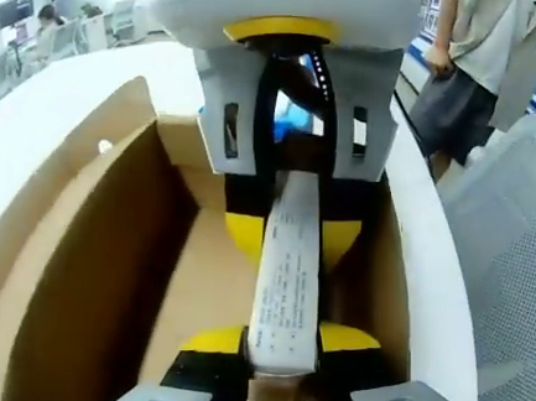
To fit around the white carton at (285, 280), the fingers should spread 3 centimeters.
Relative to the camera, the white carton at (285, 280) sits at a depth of 11 centimeters.
